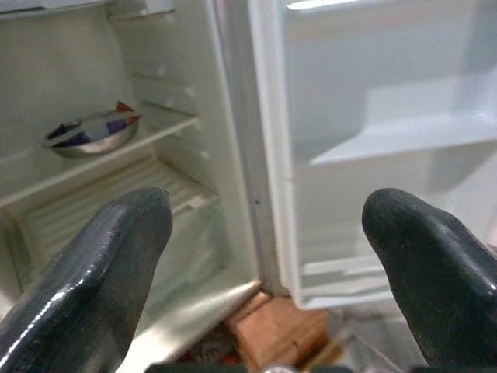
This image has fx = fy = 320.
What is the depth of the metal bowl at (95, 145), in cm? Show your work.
Actual size ~ 12.1 cm
Opposite edges: (60, 155), (135, 134)
Apparent size = sqrt((135 - 60)**2 + (155 - 134)**2) = 78 px
Distance = focal length * actual size / apparent size = 320 * 12.1 / 78 = 49.6 cm
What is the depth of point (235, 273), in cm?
79.5
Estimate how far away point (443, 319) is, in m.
0.068
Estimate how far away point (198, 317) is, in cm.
71.2
